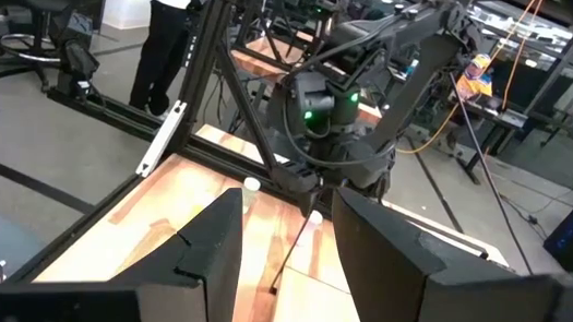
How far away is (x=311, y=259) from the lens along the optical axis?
0.574 metres

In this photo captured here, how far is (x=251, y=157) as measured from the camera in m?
0.767

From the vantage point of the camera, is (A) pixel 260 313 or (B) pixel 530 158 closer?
(A) pixel 260 313

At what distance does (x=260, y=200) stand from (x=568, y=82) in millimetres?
5131

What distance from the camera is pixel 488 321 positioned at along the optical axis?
51 millimetres

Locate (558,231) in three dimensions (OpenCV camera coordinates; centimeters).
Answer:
(232.2, 60.4, 321.3)

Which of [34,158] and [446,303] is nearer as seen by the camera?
[446,303]

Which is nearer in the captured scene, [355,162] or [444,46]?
[355,162]

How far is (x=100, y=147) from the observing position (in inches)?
80.79

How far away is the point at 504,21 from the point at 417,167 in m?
2.162

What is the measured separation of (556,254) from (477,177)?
1.218 meters

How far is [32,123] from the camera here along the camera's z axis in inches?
78.04

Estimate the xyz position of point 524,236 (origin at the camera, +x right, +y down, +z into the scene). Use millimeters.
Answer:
(2127, 672, 3345)

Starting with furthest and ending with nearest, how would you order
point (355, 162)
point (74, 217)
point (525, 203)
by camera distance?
point (525, 203) → point (74, 217) → point (355, 162)

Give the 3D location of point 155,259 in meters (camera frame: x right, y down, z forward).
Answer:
(-0.024, 0.018, 0.064)

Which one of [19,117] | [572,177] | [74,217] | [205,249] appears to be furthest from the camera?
[572,177]

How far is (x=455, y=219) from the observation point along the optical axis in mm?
3061

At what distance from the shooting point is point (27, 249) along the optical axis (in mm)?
467

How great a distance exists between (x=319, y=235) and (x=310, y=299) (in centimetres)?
21.2

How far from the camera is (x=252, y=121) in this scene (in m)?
0.641

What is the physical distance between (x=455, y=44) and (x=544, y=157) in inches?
202.17

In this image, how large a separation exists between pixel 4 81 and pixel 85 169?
1103 millimetres

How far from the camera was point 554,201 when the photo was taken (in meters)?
4.506
